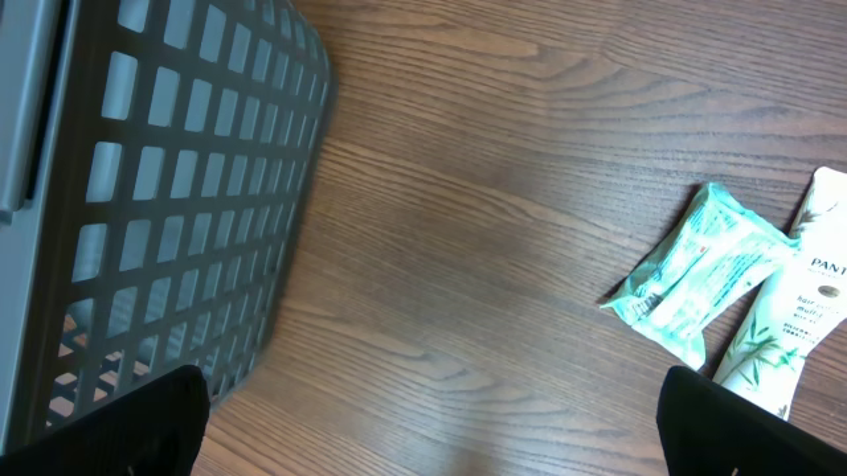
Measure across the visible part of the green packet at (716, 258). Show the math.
Real size ≈ 11.5 cm
Endpoints: (650, 338), (754, 213)
Apparent size = √((754 − 650)² + (338 − 213)²) = 163 px
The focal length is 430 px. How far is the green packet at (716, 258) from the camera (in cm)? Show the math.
Distance from the camera = focal length × real size ÷ apparent size = 430 × 11.5 ÷ 163 = 30.3 cm
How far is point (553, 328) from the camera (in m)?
0.370
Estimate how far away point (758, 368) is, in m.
0.297
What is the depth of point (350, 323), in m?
0.417
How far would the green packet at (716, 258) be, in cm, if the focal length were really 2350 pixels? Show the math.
Distance from the camera = focal length × real size ÷ apparent size = 2350 × 11.5 ÷ 163 = 165.8 cm
